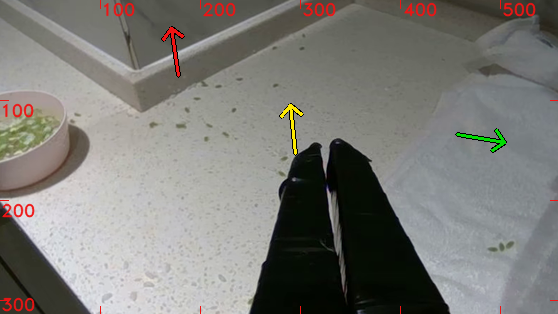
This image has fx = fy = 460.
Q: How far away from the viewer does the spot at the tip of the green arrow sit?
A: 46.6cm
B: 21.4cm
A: A
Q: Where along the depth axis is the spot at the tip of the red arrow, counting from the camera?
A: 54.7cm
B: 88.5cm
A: A
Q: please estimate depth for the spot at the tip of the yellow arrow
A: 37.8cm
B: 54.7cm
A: B
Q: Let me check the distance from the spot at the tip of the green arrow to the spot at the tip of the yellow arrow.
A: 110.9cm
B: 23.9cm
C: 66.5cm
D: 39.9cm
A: B
